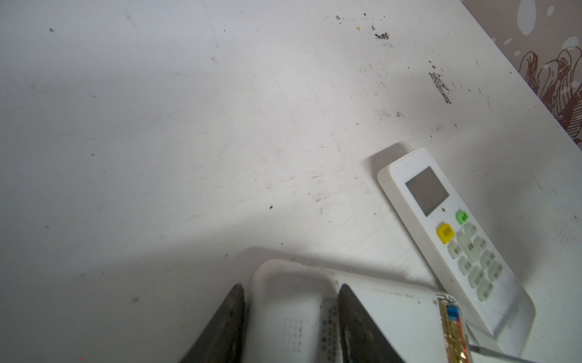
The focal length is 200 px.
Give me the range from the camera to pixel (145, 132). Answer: 11.1 centimeters
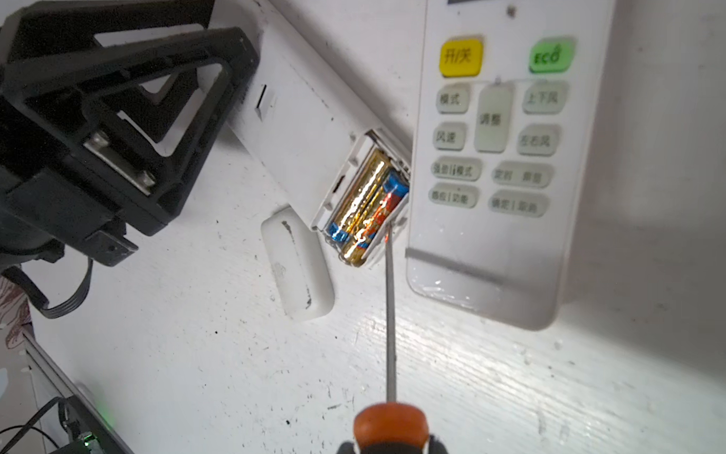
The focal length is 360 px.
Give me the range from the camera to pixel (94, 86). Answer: 13.5 centimeters
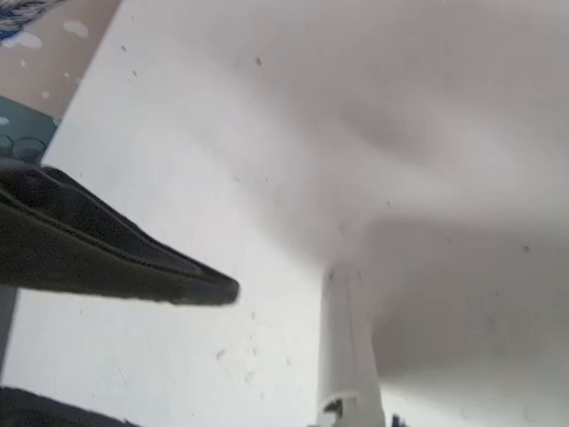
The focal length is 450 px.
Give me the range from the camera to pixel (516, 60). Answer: 18.9 centimeters
